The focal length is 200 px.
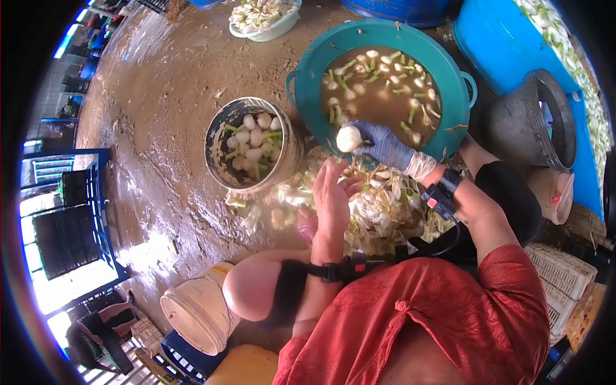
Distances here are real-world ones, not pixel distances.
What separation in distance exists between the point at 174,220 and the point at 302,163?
2.395 ft

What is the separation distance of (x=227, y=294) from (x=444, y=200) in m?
0.413

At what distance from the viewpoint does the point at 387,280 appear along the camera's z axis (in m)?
0.267

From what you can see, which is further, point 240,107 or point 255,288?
point 240,107

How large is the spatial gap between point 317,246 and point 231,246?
1.898 ft

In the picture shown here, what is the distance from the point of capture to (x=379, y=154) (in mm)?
343

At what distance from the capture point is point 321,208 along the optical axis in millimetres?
326

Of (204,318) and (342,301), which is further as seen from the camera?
(204,318)

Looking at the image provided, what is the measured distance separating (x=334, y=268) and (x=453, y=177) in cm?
26.8

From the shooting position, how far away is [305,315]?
0.308 m

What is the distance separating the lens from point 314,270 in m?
0.332

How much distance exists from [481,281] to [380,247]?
0.385 m

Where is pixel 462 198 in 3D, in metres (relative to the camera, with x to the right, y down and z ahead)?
(0.250, 0.006, 0.284)

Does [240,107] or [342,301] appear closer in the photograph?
[342,301]

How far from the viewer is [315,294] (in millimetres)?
314

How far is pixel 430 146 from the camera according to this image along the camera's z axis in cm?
52.8

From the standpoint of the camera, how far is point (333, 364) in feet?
0.525

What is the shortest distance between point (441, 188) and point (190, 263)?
3.562 feet

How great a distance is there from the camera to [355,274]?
0.337 m

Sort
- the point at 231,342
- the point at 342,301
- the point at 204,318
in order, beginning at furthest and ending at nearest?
1. the point at 231,342
2. the point at 204,318
3. the point at 342,301

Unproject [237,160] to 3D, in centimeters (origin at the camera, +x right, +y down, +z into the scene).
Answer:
(-26.5, -10.9, 57.4)

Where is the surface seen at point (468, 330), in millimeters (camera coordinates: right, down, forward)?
(152, 139, 121)

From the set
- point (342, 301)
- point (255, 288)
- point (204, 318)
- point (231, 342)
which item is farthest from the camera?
point (231, 342)
